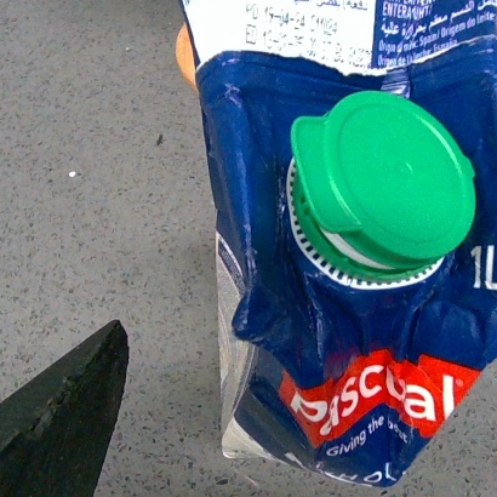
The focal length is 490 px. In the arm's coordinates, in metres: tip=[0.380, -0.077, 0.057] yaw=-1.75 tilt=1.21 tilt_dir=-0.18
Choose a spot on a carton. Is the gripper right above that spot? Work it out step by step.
Carton: pixel (380, 260)
Where the gripper would land: (329, 341)
Gap right in the picture ≈ 0.004 m
Gap up in the picture ≈ -0.004 m
Picture right, in the arm's axes = (cos(yaw), sin(yaw)) = (cos(-1.75), sin(-1.75)) = (-0.178, -0.984)
Picture up, in the arm's axes = (-sin(yaw), cos(yaw)) = (0.984, -0.178)
Move = gap right · picture right + gap up · picture up = 0.004 · (-0.178, -0.984) + (-0.004) · (0.984, -0.178) = (-0.005, -0.003) m
Goal = tip + move = (0.380, -0.077) + (-0.005, -0.003) = (0.375, -0.080) m
Distance to move = √((-0.005)² + (-0.003)²) = 0.006 m
Lined up (within 0.02 m)? 0.006 < 0.02, so yes
